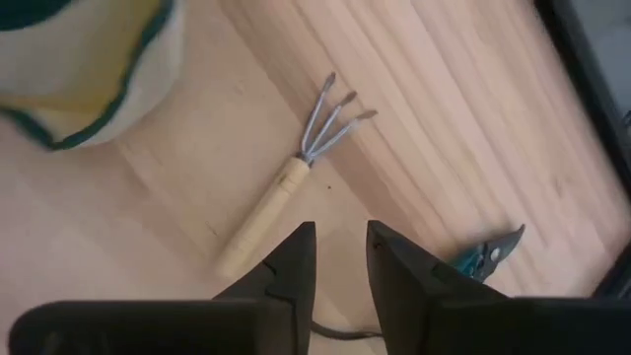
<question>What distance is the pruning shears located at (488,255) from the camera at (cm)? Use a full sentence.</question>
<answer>The pruning shears located at (488,255) lie at roughly 28.3 centimetres from the camera.</answer>
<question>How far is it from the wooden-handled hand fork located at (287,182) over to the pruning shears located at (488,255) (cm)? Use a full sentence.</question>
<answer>The 3D distance between the wooden-handled hand fork located at (287,182) and the pruning shears located at (488,255) comes to 19.4 centimetres.</answer>
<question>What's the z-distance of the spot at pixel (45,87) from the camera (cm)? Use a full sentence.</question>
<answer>In camera coordinates, the spot at pixel (45,87) has a depth of 18.1 centimetres.</answer>
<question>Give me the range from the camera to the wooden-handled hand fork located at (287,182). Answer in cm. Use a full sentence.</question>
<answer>The wooden-handled hand fork located at (287,182) has a depth from the camera of 22.7 centimetres.</answer>
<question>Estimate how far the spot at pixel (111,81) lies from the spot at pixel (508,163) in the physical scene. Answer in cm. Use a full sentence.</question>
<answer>The straight-line distance between the spot at pixel (508,163) and the spot at pixel (111,81) is 33.7 centimetres.</answer>
